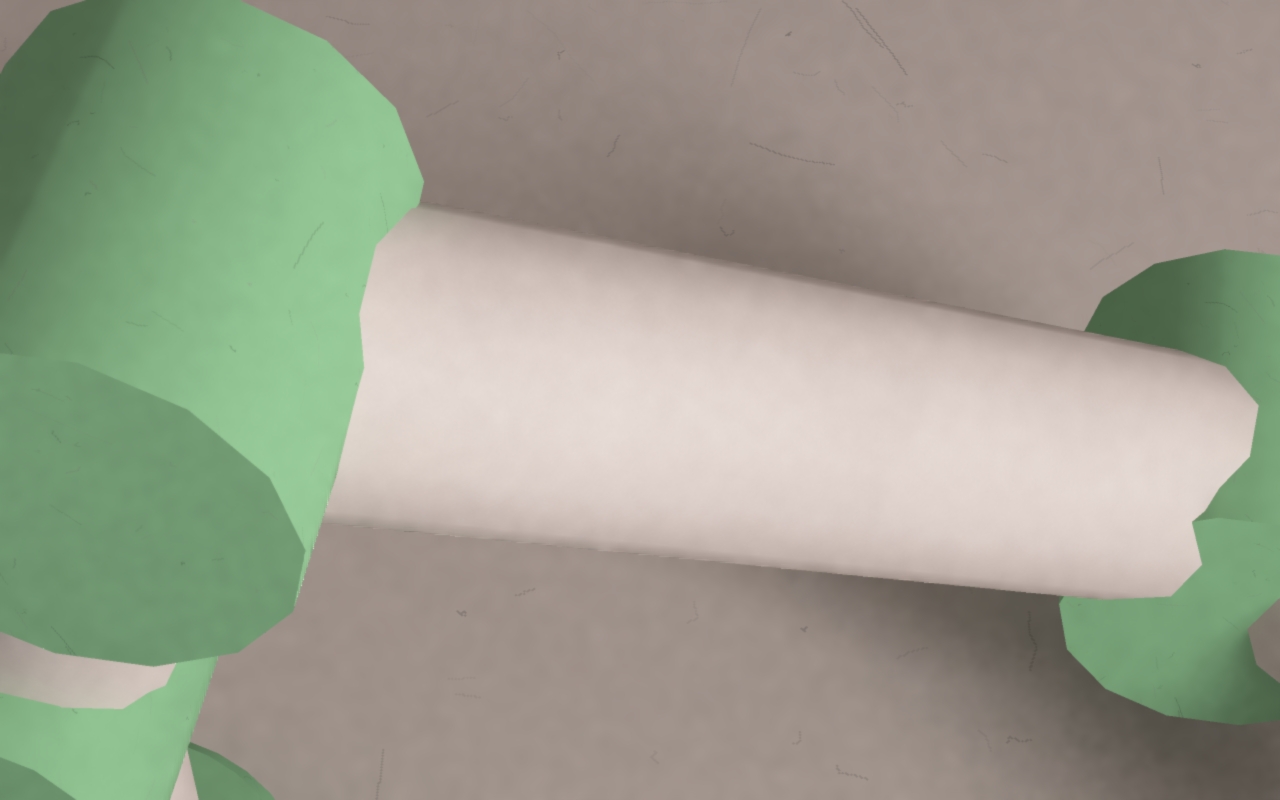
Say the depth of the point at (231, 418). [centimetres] 46.2
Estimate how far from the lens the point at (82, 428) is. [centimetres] 46.3
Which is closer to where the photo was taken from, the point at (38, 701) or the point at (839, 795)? point at (38, 701)
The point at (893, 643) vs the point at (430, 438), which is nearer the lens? point at (430, 438)
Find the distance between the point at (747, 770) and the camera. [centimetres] 77.8
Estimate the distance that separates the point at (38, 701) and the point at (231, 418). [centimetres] 13.5
